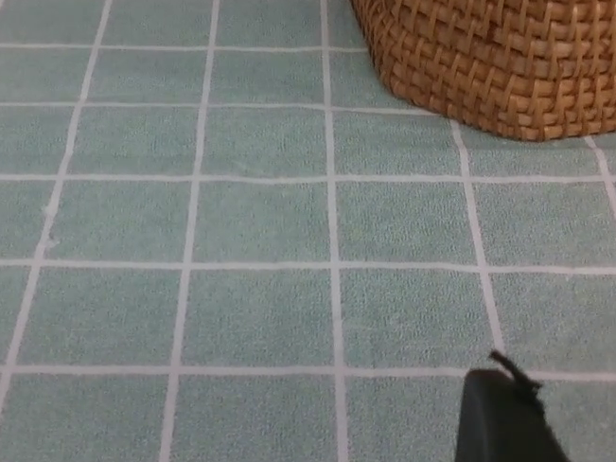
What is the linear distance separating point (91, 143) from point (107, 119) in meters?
0.015

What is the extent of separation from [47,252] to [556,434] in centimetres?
17.3

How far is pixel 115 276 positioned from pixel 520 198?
0.485 feet

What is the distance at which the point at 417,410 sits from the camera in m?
0.253

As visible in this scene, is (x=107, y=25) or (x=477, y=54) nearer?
(x=477, y=54)

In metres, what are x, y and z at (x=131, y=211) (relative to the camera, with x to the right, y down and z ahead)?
(-0.064, -0.007, 0.305)

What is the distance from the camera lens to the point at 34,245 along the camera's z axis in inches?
11.53

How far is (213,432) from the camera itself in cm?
24.5

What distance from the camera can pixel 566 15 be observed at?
0.298 m

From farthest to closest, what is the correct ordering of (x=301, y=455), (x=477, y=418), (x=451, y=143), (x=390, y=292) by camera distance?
(x=451, y=143) → (x=390, y=292) → (x=301, y=455) → (x=477, y=418)

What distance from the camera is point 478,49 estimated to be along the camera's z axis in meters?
0.315

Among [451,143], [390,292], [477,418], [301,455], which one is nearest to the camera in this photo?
[477,418]

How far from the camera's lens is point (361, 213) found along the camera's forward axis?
0.308m

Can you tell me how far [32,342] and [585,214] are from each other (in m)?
0.195

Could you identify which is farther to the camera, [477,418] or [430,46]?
[430,46]

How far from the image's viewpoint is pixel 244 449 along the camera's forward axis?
24.2 centimetres

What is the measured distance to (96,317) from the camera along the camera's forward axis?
272 millimetres

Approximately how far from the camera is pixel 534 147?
336 mm

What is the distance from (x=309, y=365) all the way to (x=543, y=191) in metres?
0.117

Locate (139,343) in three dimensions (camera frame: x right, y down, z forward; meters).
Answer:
(-0.053, 0.035, 0.266)

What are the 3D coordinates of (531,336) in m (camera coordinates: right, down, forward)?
(0.070, 0.033, 0.273)

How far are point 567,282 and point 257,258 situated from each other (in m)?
0.103

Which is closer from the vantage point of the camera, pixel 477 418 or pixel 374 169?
pixel 477 418
